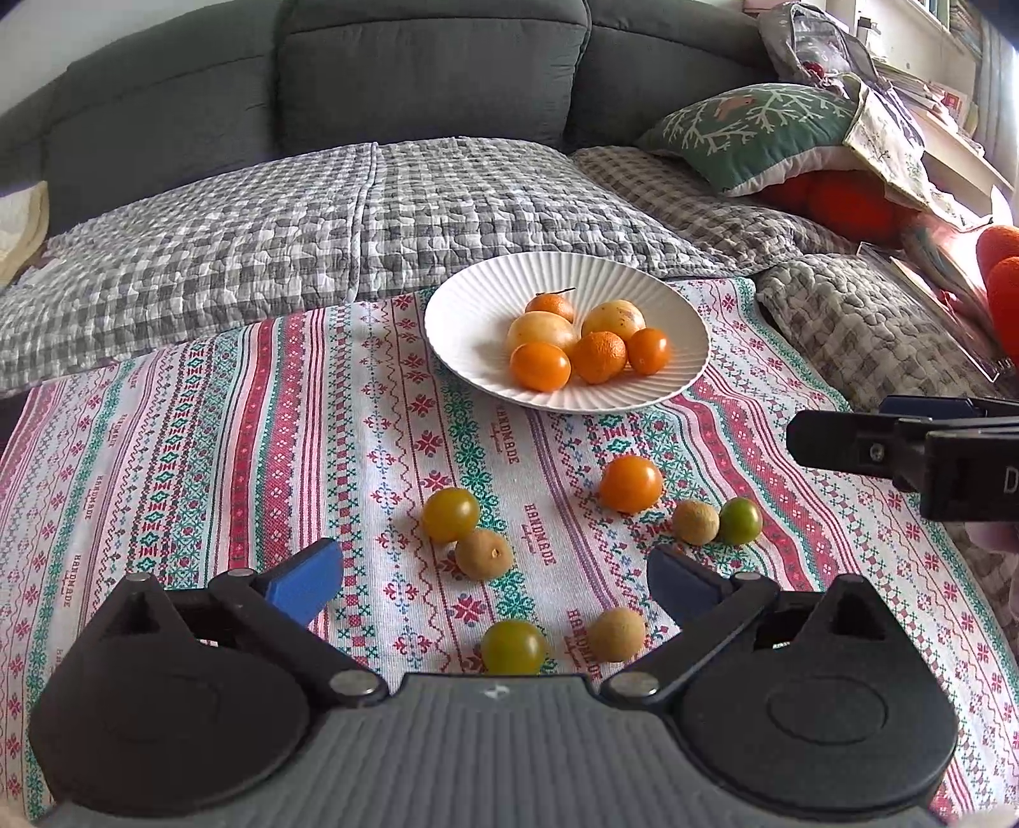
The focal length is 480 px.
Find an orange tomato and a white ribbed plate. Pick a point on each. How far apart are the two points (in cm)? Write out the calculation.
Orange tomato: pixel (539, 366), depth ≈ 29.3 cm
White ribbed plate: pixel (469, 314), depth ≈ 36.6 cm
Gap across the image ≈ 7.1 cm
Depth gap = 36.6 − 29.3 = 7.3 cm
Distance = √(gap across the image² + depth gap²) = √(7.1² + 7.3²) = 10.2 cm
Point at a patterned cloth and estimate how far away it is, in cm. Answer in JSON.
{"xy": [182, 463], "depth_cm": 28.3}
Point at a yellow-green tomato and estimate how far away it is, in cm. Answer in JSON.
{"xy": [514, 648], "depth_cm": 19.4}
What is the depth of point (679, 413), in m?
0.310
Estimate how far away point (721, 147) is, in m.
0.494
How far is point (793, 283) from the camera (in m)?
0.402
